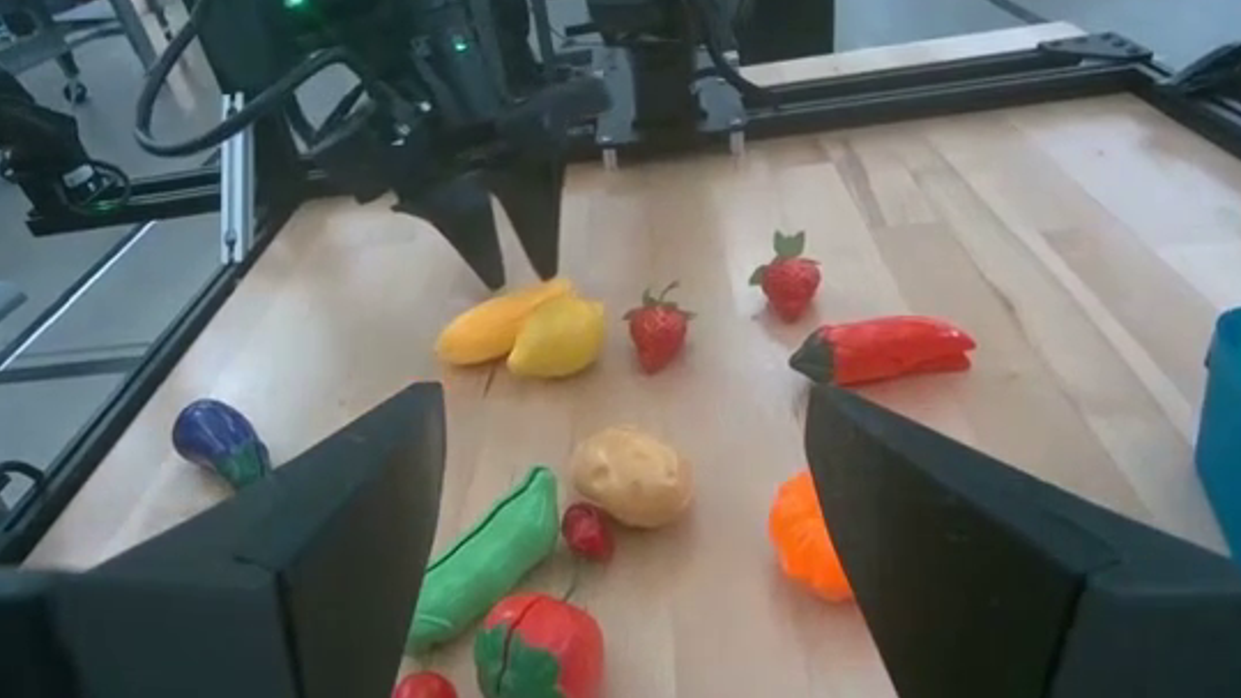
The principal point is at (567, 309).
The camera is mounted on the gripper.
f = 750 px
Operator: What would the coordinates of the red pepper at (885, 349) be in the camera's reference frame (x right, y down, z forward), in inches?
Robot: (6.2, 0.9, 14.3)
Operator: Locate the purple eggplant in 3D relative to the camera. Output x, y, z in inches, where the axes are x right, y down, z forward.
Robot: (-7.2, 2.9, 15.2)
